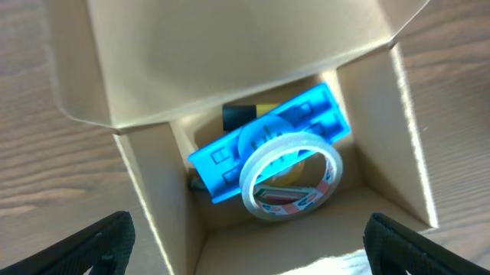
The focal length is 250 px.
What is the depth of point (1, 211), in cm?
27.4
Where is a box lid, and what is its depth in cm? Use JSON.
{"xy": [155, 59], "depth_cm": 16.4}
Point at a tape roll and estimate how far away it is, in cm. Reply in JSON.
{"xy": [292, 142], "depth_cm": 19.7}
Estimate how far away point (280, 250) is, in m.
0.196
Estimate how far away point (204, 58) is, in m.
0.161
